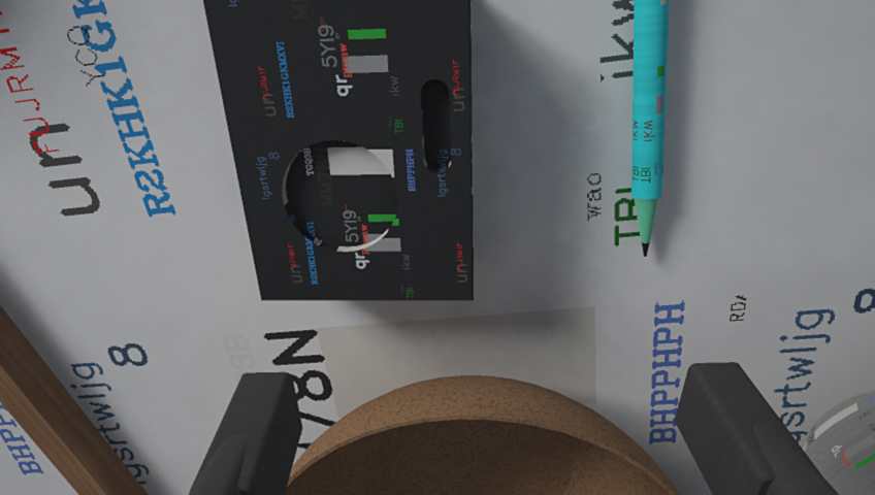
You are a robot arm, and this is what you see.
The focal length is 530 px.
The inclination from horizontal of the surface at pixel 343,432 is 84°.
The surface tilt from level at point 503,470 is 0°.
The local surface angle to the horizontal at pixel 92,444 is 90°.
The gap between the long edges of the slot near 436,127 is 0.3 inches.
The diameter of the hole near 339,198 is 1.5 inches.
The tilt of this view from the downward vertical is 24°.
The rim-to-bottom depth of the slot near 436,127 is 0.2 inches.
